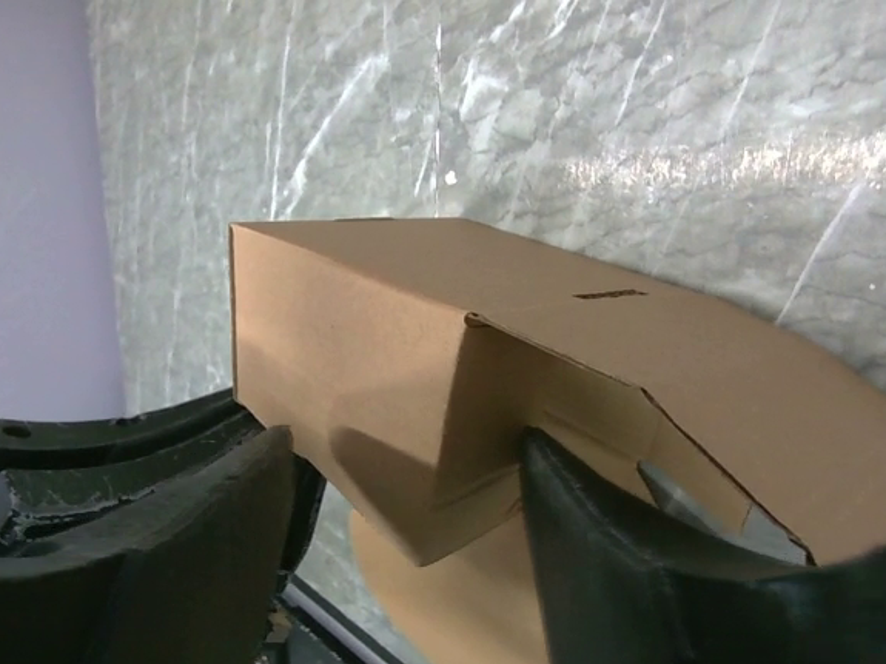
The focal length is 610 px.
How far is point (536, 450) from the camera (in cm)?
12.7
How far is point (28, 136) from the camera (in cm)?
60.5
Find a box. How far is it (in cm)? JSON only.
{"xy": [406, 342], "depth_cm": 13.3}
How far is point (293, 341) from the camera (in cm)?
17.0
